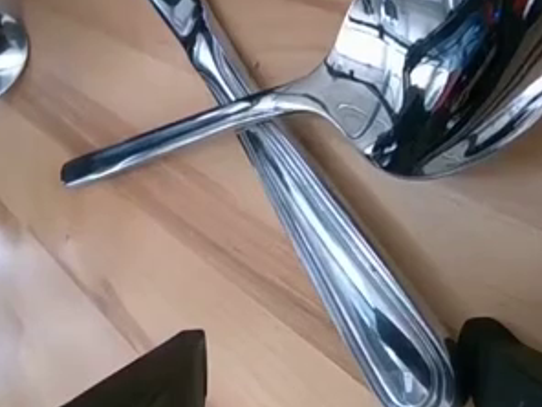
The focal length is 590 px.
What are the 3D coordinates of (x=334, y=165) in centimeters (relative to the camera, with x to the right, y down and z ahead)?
(1.3, -0.7, 12.3)

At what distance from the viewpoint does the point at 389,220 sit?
0.371 ft

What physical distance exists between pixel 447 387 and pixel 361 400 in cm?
2.4

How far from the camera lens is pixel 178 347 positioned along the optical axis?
0.094 meters

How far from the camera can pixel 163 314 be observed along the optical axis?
17.3 centimetres

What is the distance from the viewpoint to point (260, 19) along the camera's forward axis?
14.1 centimetres

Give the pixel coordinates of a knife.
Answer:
(293, 220)

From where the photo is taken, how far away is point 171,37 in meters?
0.172

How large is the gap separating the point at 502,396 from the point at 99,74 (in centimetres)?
16.3

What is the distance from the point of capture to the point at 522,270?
9.4 cm

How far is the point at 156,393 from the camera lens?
7.7cm

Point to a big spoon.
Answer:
[440, 37]

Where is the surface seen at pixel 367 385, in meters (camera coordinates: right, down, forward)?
(0.019, 0.037, 0.116)

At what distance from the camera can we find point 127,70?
18.8 cm
